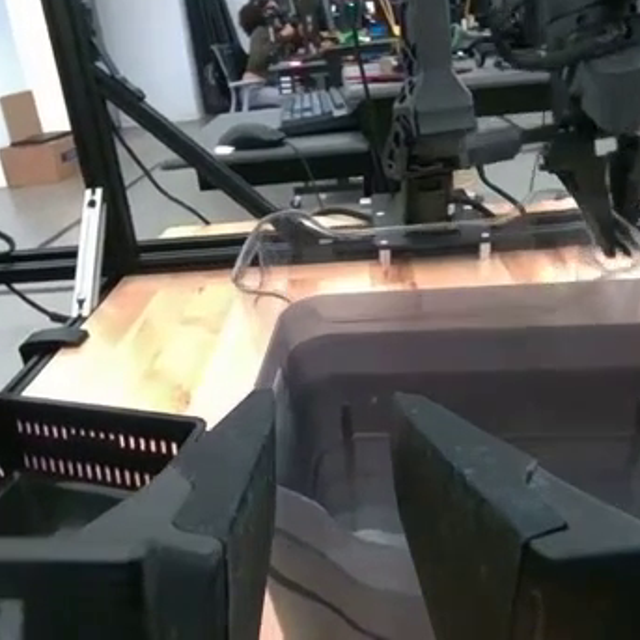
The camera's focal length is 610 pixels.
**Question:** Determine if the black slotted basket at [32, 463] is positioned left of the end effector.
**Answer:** yes

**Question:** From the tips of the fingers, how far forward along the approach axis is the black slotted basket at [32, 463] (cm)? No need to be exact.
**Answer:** The black slotted basket at [32, 463]: 22 cm.

